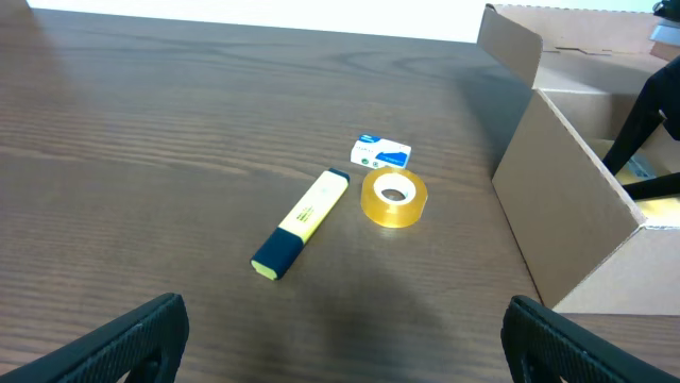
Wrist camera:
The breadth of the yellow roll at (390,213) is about 5.4 cm.
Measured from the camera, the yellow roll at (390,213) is 28.1 cm away.
